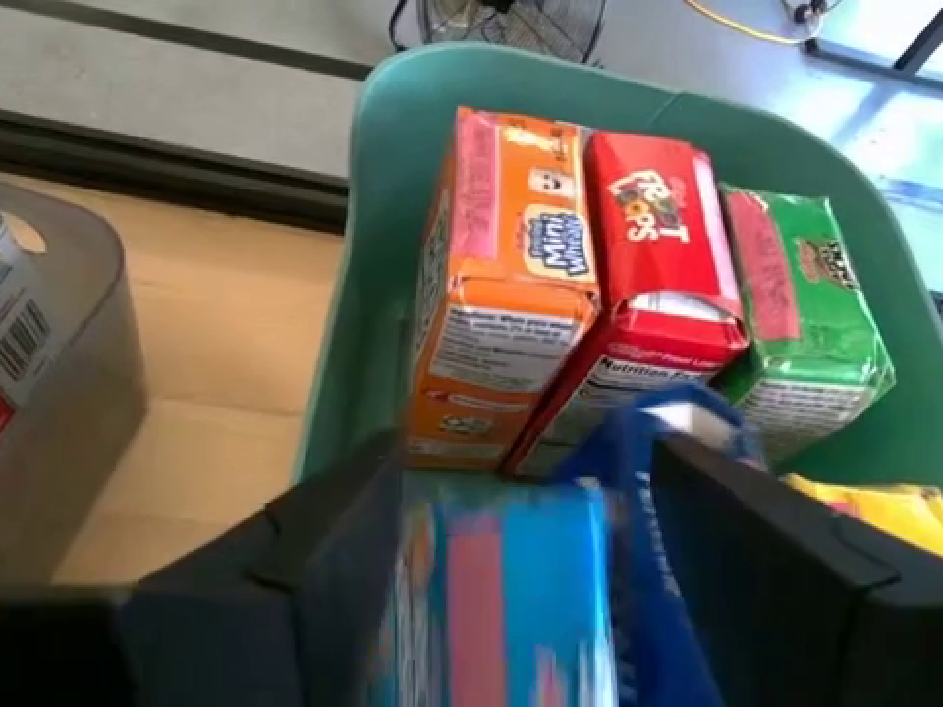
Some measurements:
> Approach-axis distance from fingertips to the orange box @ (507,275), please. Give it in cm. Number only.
6.0
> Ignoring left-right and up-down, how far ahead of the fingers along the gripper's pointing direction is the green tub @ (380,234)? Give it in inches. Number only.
5.6
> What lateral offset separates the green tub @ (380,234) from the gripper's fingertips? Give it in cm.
4.6 left
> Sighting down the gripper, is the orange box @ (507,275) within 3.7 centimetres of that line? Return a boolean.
True
